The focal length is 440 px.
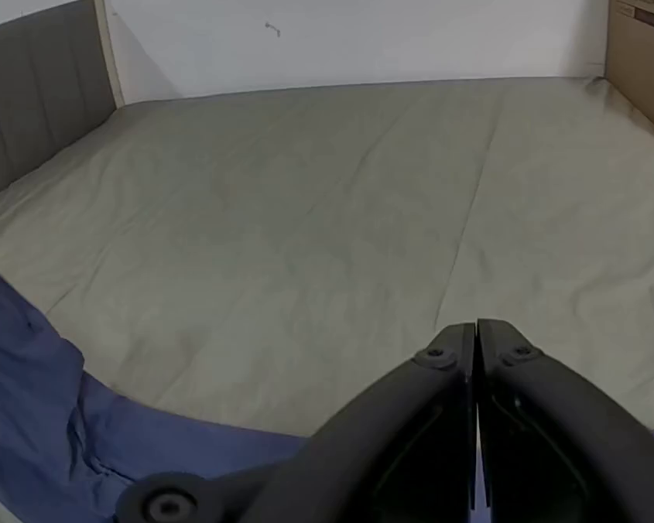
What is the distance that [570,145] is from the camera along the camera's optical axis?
2.168ft

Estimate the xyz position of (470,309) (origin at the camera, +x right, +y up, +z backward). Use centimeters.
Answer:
(14.2, -5.2, -43.9)

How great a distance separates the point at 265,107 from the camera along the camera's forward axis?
106.9 centimetres

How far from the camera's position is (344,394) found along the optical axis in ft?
1.303

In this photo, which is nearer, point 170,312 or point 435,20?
point 170,312

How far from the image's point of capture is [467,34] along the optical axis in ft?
3.250

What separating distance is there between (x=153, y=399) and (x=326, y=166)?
1.555 ft

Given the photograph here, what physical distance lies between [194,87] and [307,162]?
0.726 meters

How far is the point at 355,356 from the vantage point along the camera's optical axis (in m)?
0.428

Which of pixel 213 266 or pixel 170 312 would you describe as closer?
pixel 170 312

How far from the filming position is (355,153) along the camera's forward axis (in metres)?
0.775

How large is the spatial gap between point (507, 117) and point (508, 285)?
494 mm

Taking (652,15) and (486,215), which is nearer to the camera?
(486,215)

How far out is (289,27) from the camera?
3.605 feet

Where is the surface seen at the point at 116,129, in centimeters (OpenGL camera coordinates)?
(-60.7, 31.2, -114.3)

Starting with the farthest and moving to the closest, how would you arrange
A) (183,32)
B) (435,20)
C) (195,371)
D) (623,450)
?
(183,32), (435,20), (195,371), (623,450)

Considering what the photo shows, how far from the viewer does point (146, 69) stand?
1286 millimetres

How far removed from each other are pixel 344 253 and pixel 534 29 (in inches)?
33.71

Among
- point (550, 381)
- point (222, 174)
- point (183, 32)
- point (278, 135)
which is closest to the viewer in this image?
point (550, 381)

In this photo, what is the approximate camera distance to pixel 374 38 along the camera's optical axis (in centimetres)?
106.0

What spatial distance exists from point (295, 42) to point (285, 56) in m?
0.048

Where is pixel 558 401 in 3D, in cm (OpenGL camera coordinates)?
(3.9, -2.8, -7.1)

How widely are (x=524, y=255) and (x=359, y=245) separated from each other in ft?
0.667
